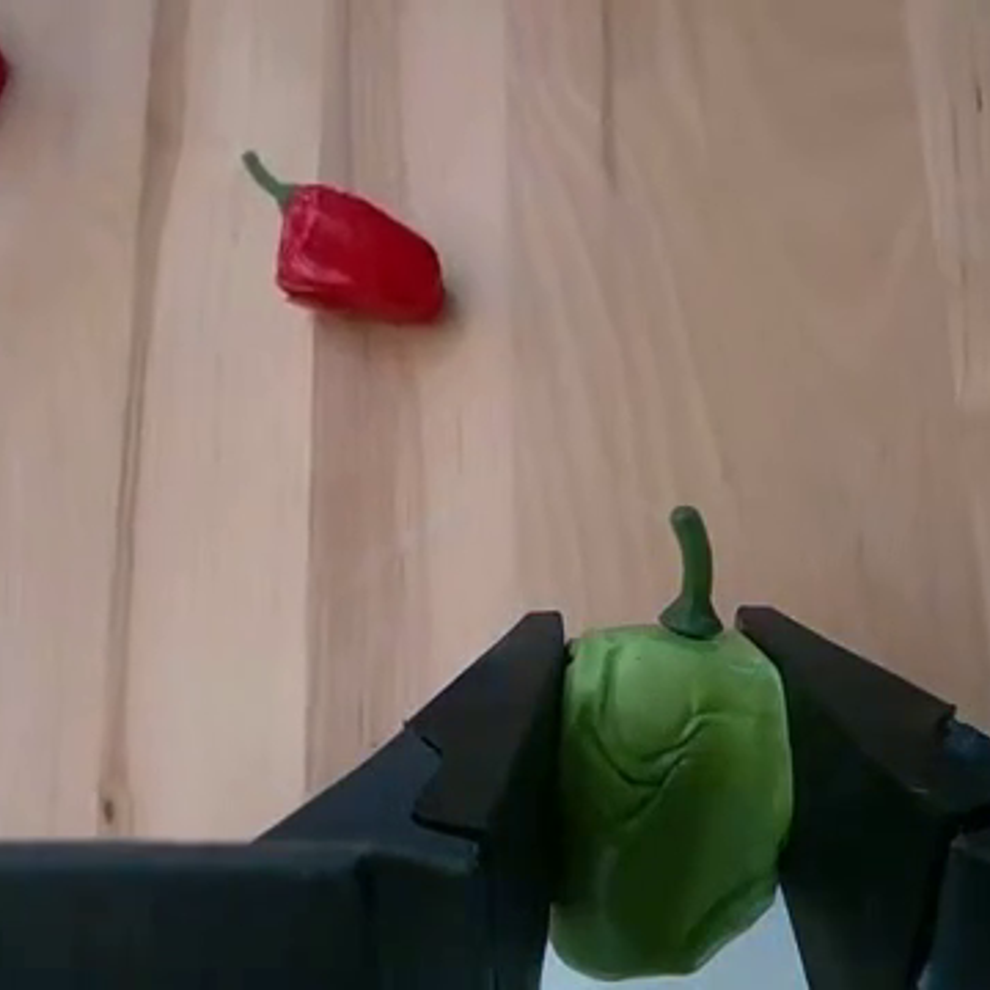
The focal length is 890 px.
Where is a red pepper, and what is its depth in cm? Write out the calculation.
Pixel: (361, 270)
Endpoints: (311, 307), (357, 198)
Size in pixels = √((357 - 311)² + (307 - 198)²) = 118 px
Real size ≈ 2.5 cm
Distance = focal length · real size / size in pixels = 890 · 2.5 / 118 = 18.9 cm
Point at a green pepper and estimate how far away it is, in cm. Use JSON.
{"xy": [672, 743], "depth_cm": 8.1}
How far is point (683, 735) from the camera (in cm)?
8.2
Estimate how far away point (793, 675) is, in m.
0.084
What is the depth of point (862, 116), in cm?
20.2
